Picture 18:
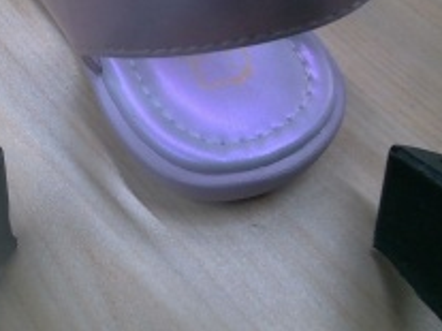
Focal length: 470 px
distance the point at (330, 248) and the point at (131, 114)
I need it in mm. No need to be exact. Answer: About 52 mm
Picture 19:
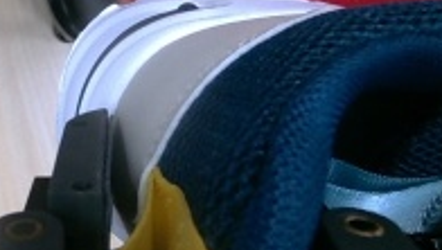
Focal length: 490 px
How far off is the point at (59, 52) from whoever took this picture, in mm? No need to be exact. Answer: About 473 mm
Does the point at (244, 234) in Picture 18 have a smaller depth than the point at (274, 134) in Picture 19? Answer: No
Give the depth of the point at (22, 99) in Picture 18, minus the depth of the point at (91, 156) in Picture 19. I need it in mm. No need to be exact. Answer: 24 mm
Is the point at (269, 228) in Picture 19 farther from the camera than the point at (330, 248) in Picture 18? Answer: No
